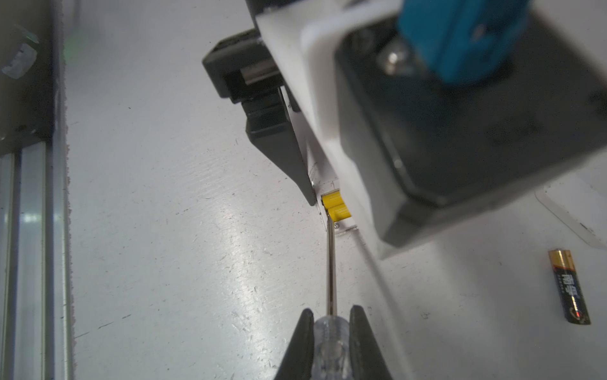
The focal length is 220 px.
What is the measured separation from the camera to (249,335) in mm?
151

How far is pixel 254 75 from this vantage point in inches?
3.87

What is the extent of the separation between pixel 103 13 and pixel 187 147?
22.3 cm

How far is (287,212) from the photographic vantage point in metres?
0.176

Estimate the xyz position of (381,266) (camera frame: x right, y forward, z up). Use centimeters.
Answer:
(5.8, 15.0, -5.2)

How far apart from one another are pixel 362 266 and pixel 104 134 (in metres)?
0.270

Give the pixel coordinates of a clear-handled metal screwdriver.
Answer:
(331,264)

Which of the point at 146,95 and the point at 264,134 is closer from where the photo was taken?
the point at 264,134

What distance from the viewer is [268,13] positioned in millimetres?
87

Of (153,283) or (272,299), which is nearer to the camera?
(272,299)

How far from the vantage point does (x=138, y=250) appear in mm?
188

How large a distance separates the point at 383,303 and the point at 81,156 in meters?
0.297

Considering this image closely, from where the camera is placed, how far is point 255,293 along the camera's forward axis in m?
0.159

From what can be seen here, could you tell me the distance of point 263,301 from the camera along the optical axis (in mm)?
156

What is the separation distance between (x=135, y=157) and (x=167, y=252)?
0.315ft

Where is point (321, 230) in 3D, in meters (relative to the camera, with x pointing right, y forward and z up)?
(0.016, 0.167, -0.030)

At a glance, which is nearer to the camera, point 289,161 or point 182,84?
point 289,161

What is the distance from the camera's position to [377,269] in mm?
149
